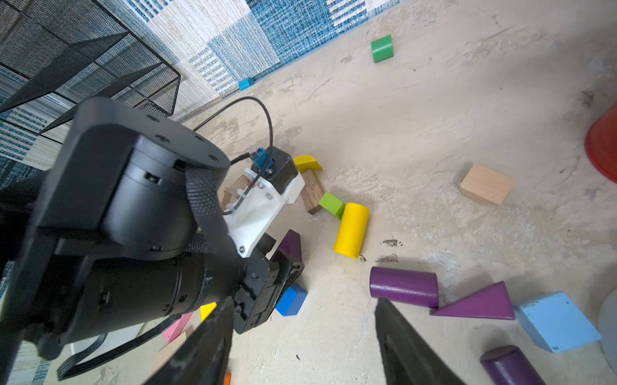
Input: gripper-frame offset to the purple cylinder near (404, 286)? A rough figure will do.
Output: 9 cm to the right, 8 cm down, 9 cm forward
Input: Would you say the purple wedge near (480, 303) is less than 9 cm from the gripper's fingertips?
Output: no
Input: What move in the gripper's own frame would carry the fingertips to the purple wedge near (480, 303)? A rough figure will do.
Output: 14 cm to the right, 7 cm down, 6 cm forward
